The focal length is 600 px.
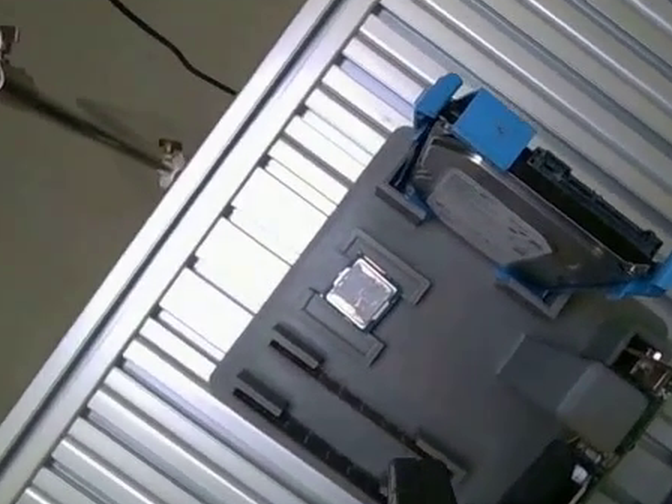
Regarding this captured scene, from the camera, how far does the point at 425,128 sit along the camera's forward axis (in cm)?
23.9

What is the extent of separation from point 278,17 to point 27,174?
561 millimetres

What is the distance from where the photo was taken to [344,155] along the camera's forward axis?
0.38 metres

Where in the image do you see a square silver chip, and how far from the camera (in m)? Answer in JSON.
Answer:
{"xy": [360, 294], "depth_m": 0.355}

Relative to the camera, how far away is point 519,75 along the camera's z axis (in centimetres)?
37.6

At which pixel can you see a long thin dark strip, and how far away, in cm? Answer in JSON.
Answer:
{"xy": [323, 441], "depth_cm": 36.1}

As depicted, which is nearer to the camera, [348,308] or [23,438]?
[348,308]

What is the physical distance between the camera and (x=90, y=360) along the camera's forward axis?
383mm

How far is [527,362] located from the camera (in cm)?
32.2

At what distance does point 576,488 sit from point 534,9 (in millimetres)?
288

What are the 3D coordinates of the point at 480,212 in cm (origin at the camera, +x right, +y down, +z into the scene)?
(6.9, -1.9, 27.9)

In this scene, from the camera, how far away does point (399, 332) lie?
364 millimetres

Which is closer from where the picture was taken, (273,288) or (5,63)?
(273,288)

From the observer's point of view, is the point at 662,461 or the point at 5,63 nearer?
the point at 662,461

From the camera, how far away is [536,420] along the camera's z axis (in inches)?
14.05

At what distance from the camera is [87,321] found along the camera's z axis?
0.38 meters

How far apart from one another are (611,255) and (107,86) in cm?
114.1

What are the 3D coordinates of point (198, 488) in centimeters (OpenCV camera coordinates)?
(-8.8, 15.1, 37.5)

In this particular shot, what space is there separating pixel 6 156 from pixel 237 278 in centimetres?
100.0
